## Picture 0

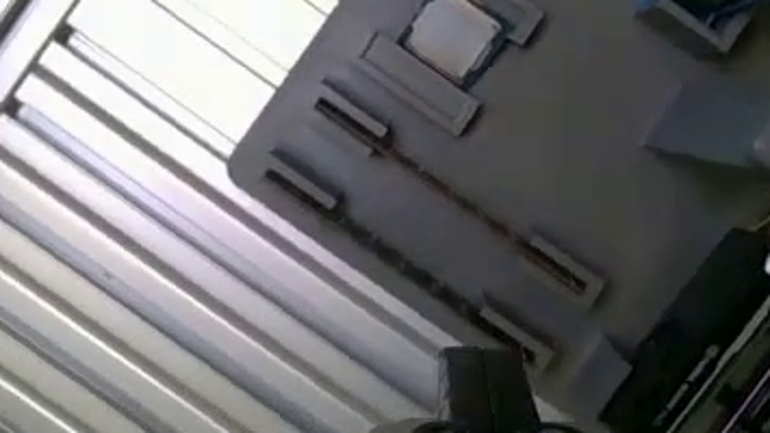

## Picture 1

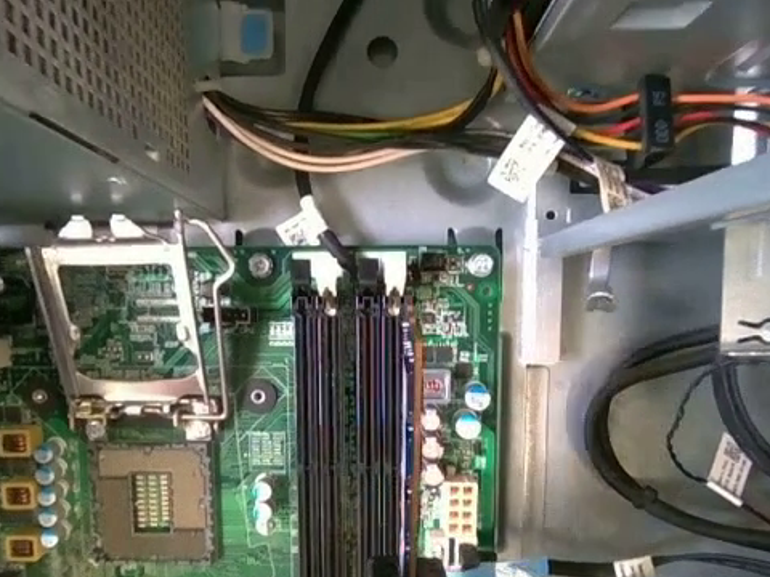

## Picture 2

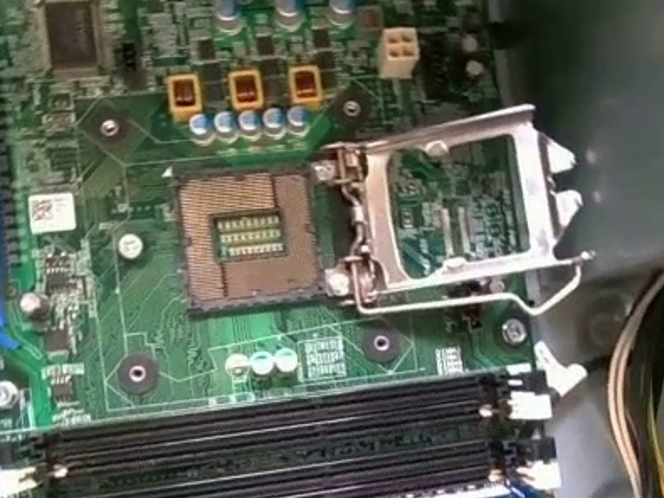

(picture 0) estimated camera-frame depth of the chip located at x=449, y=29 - 14 inches.
